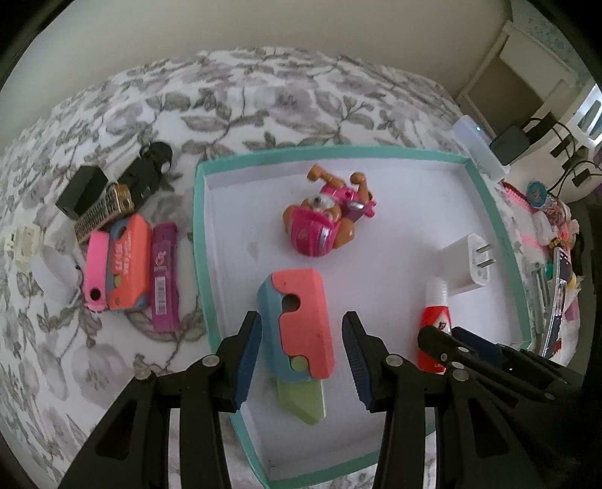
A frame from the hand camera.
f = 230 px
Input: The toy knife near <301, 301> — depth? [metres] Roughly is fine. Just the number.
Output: 0.13
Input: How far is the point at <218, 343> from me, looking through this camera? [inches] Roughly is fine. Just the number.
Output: 5
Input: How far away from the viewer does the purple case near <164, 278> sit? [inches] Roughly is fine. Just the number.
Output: 5
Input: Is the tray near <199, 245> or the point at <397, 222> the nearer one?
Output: tray near <199, 245>
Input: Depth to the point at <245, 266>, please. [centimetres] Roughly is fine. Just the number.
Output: 16
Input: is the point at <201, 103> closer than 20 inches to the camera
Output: Yes.
